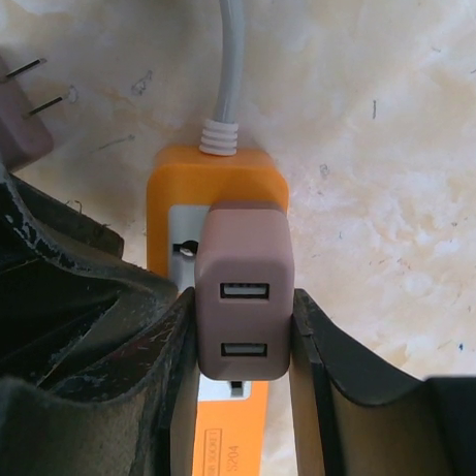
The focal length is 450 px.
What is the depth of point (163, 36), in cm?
15.9
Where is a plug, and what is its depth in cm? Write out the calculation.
Pixel: (243, 277)
Opposite edges: (196, 291), (292, 291)
Apparent size = 292 - 196 = 96 px
Actual size ≈ 2.4 cm
Distance from the camera = focal length · actual size / apparent size = 450 · 2.4 / 96 = 11.2 cm
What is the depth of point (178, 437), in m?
0.087
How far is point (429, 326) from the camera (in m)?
0.222
